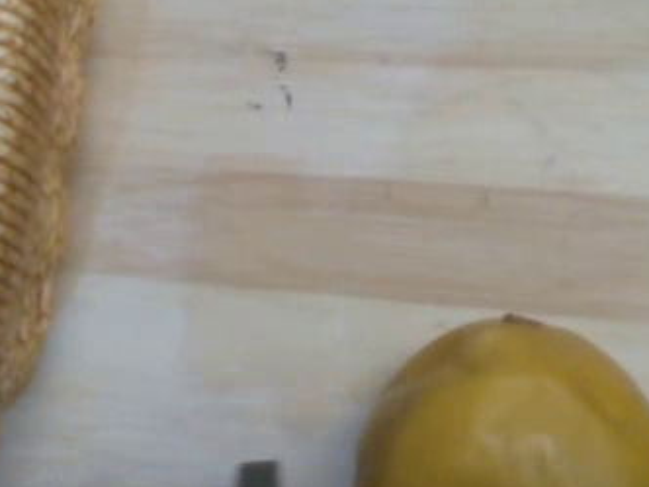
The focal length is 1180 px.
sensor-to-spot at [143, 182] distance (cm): 25
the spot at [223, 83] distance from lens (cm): 25
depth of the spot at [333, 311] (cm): 24
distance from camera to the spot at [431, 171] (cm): 24
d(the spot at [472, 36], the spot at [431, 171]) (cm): 3
